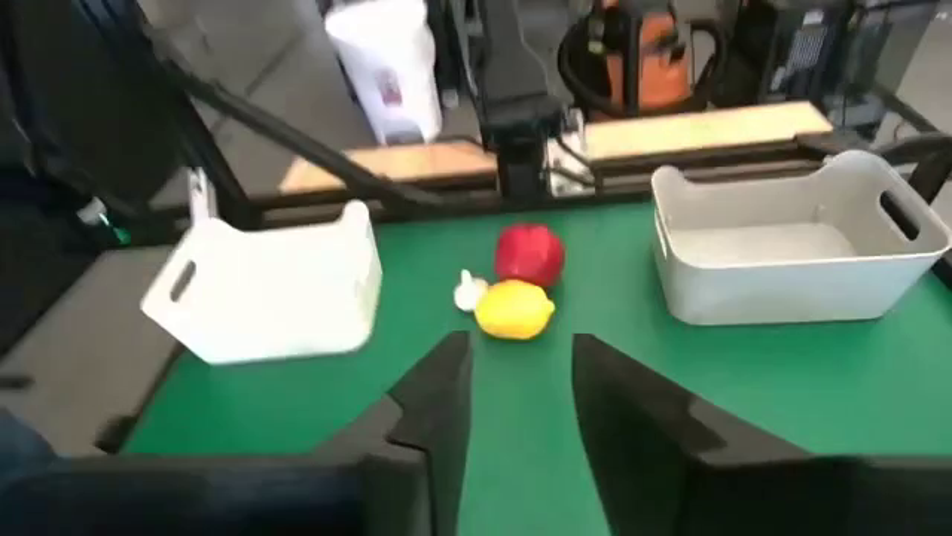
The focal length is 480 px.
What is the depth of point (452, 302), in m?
0.49
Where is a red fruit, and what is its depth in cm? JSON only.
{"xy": [530, 252], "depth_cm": 44.3}
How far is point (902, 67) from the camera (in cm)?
176.5
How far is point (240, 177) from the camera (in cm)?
61.1
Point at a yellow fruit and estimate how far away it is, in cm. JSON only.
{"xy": [513, 310], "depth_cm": 41.9}
